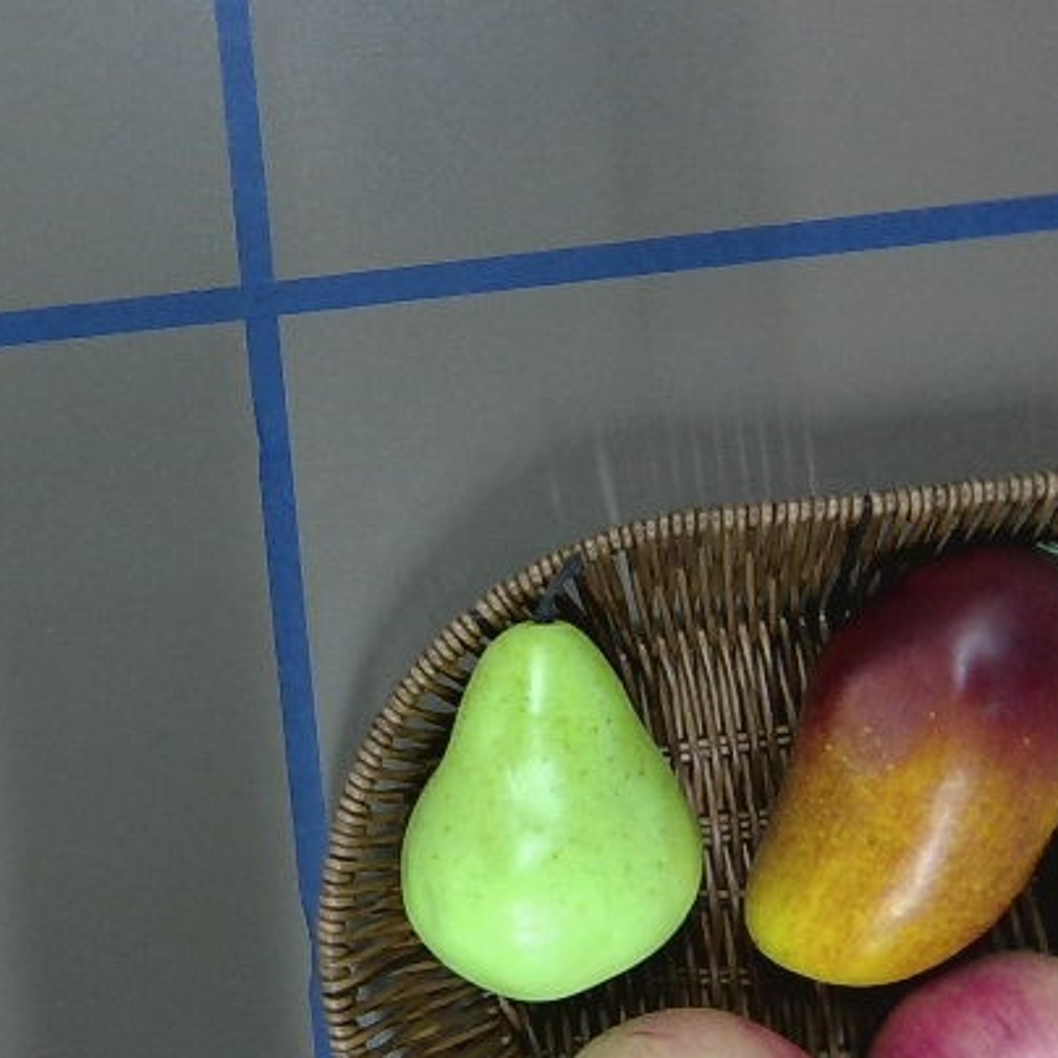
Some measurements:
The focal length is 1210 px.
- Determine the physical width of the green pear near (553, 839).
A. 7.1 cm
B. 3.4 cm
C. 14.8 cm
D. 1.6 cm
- A
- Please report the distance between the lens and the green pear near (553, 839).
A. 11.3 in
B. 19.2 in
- A
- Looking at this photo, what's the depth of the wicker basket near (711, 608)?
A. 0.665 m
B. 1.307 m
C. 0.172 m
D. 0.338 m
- D
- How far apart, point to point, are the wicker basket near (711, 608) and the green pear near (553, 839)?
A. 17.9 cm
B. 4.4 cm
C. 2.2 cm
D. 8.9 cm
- D
